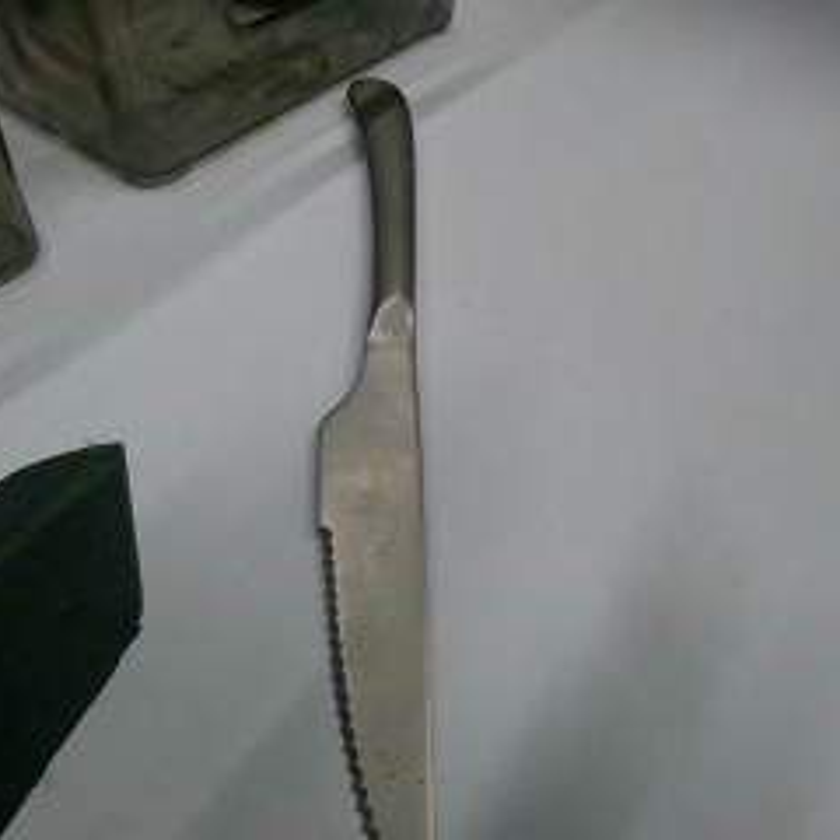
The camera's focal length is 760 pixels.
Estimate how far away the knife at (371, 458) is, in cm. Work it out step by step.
Actual size ~ 2.1 cm
Endpoints: (315, 460), (420, 457)
Size in the image = sqrt((420 - 315)**2 + (460 - 457)**2) = 105 px
Depth = focal length * actual size / size in the image = 760 * 2.1 / 105 = 15.2 cm
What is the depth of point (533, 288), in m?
0.197
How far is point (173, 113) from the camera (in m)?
0.199
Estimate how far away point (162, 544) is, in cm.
14.1
